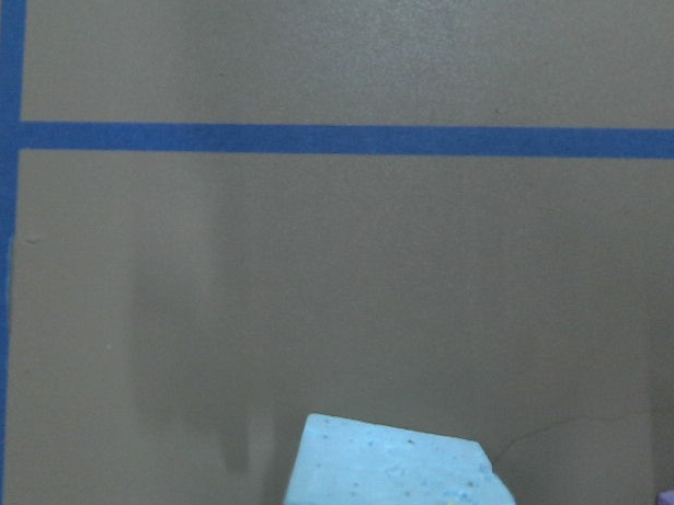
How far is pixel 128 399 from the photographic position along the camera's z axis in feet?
0.593

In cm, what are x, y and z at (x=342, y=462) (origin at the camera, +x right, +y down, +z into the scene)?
(0.1, 5.8, 13.9)

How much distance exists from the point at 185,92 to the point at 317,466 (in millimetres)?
132

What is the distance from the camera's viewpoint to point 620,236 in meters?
0.173

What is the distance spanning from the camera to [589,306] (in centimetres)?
17.3

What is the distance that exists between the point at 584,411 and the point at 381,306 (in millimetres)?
77

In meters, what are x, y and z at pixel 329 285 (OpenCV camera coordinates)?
(-0.003, 0.012, 0.177)

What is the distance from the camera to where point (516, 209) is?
0.174 m

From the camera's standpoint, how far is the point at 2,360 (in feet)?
0.600

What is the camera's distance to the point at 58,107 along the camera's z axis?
182mm

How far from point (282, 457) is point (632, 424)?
4.75 inches

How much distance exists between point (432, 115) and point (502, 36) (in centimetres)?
3.6

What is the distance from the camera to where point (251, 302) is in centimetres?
17.9

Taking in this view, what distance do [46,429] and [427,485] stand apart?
13.9 cm

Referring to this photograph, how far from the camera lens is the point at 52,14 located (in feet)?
0.600

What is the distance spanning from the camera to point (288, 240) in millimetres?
178

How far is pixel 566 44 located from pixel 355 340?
12.5cm

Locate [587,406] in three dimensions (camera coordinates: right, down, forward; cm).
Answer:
(8.6, 5.3, 17.3)
